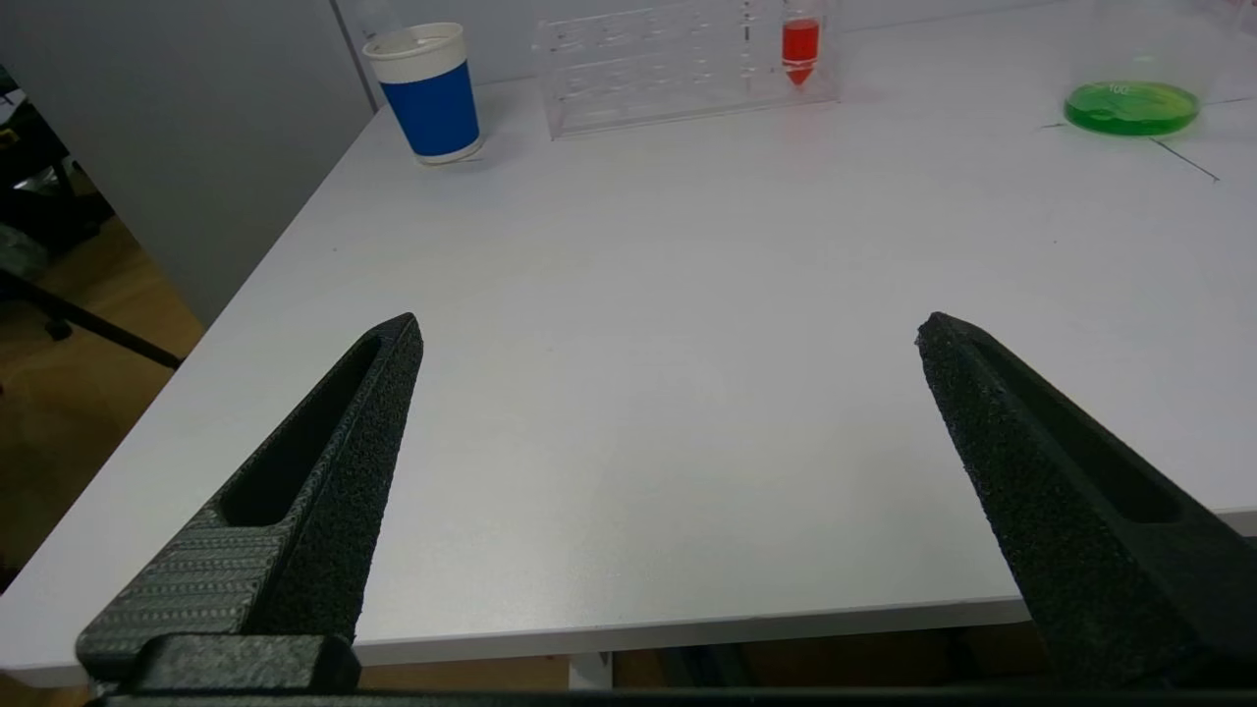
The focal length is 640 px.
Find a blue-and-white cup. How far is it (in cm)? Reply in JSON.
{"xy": [416, 55], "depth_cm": 46.7}
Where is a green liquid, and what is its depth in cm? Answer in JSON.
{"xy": [1111, 106], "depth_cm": 40.9}
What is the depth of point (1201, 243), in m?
0.318
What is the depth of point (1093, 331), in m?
0.284
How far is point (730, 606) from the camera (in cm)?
21.5
